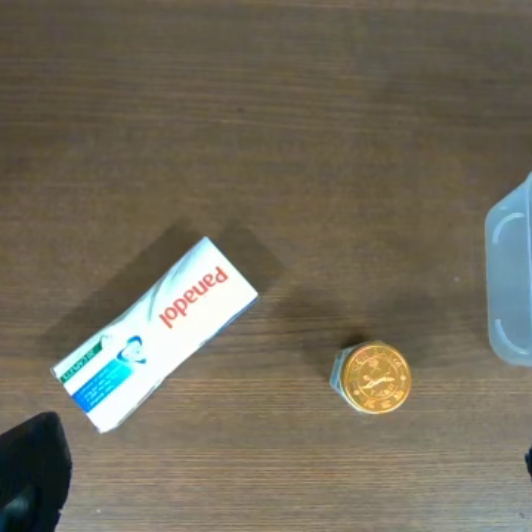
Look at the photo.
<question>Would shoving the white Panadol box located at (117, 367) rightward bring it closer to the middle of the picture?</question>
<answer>Yes.</answer>
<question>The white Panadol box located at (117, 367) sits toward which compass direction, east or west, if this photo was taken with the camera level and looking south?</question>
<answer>East.</answer>
